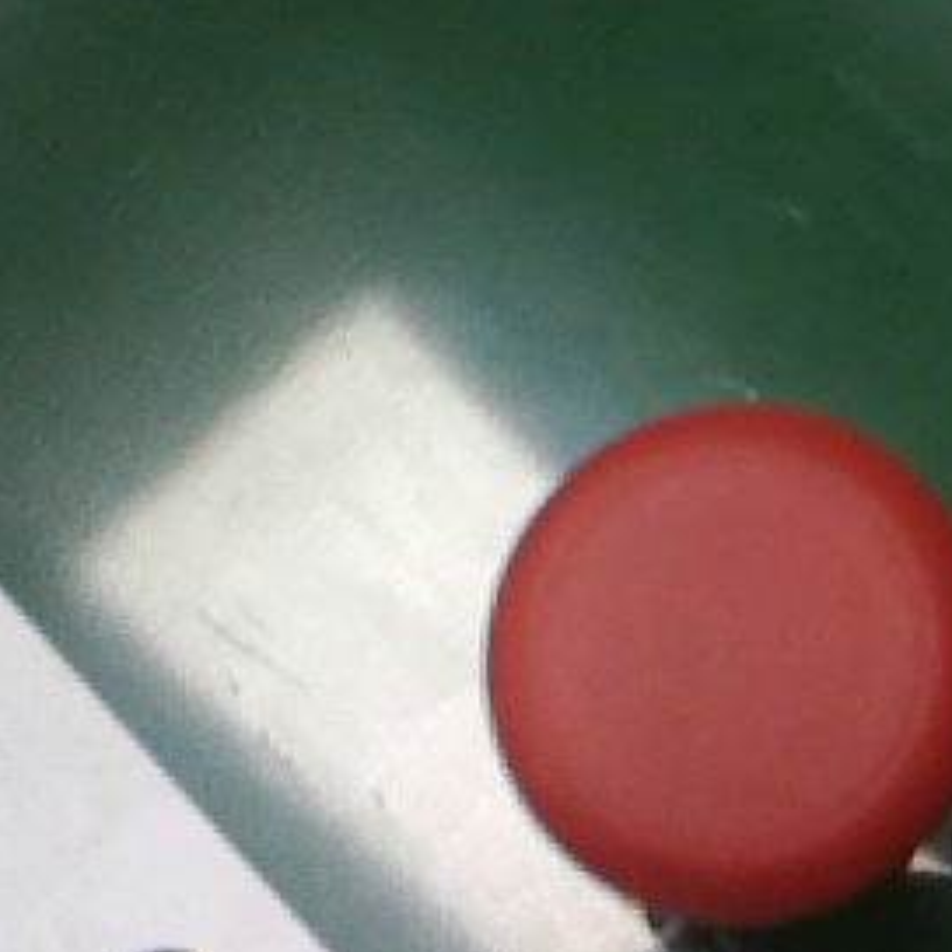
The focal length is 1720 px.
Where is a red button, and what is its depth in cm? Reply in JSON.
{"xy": [743, 656], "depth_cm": 11.6}
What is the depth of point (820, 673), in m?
0.115
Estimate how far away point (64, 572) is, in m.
0.210
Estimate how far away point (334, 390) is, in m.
0.212
